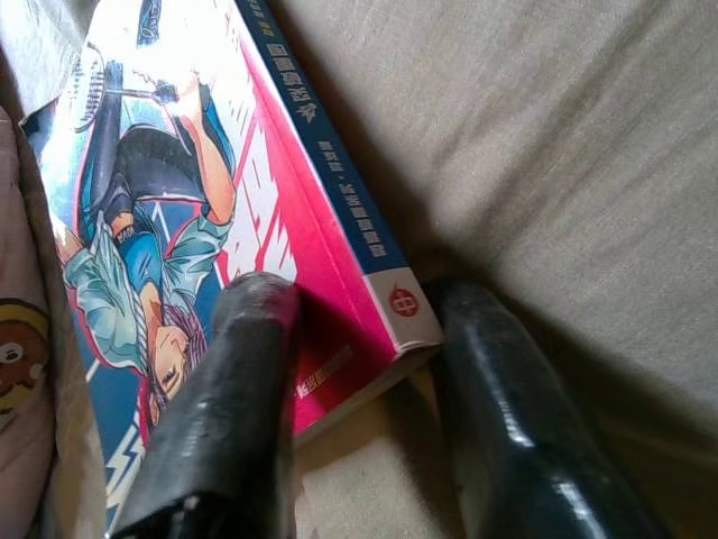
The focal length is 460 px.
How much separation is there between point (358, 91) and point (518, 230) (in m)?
0.05

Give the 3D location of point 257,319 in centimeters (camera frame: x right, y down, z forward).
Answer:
(-1.6, 0.9, 7.2)

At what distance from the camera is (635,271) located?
0.237ft

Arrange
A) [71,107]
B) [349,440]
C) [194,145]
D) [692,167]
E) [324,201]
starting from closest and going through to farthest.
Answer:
[692,167]
[324,201]
[349,440]
[194,145]
[71,107]

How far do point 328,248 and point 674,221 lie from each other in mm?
60

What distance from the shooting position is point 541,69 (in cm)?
7.7

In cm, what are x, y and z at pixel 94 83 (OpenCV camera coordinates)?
(-11.7, -8.2, 20.2)

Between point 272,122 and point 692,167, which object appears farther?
point 272,122

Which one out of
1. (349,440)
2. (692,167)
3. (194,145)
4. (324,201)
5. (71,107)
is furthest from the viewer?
(71,107)

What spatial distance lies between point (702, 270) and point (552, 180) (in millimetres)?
26

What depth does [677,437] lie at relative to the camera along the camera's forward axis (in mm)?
71

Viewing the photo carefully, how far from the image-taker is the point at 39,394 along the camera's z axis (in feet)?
0.92

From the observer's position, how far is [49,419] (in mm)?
286

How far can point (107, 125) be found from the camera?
0.19m

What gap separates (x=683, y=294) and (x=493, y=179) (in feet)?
0.12

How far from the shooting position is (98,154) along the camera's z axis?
7.89 inches

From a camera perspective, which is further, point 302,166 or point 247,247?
point 247,247

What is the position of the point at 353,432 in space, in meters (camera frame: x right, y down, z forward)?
(0.000, 0.043, 0.116)

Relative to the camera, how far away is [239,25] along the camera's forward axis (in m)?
0.12

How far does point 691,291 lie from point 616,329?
1.2 cm

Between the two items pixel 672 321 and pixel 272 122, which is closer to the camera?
pixel 672 321

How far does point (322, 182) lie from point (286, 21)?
0.06 metres

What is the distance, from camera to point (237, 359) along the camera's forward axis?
0.207 feet
